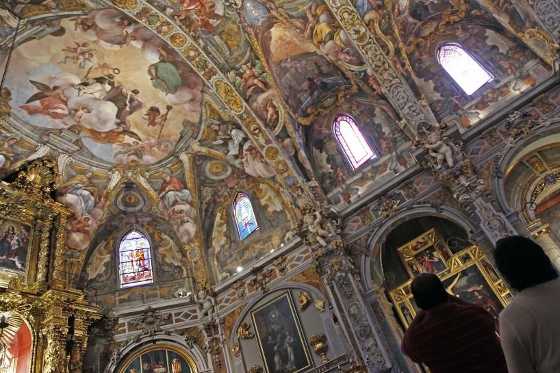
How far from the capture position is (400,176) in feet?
40.5

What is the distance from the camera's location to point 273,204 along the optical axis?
15.8m

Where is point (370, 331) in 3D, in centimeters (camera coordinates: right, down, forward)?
(254, 404, 1136)

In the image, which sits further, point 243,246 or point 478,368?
point 243,246

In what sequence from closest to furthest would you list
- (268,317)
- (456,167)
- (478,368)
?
(478,368), (456,167), (268,317)

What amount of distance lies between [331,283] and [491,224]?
4925 mm

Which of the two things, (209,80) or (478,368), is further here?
(209,80)

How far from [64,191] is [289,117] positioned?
363 inches

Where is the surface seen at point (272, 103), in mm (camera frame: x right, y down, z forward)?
(-249, -2991, 14664)

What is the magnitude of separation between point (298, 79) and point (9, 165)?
10783 millimetres

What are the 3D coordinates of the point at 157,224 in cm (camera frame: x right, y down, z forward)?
(-520, 160, 1764)

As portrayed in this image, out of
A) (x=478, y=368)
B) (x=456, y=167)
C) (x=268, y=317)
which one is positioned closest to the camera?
(x=478, y=368)

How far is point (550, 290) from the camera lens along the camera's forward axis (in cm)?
220

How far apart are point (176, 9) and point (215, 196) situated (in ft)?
24.1

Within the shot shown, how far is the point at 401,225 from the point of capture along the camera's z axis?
13974 millimetres

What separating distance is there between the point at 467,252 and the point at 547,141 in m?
3.88

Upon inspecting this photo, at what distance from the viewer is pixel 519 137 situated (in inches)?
430

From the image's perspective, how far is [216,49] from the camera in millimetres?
14501

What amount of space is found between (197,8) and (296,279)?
9.75 m

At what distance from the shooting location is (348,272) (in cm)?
1238

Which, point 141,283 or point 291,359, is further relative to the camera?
point 141,283

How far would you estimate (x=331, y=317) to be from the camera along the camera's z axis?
41.3 feet

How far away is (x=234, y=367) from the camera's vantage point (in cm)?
1421
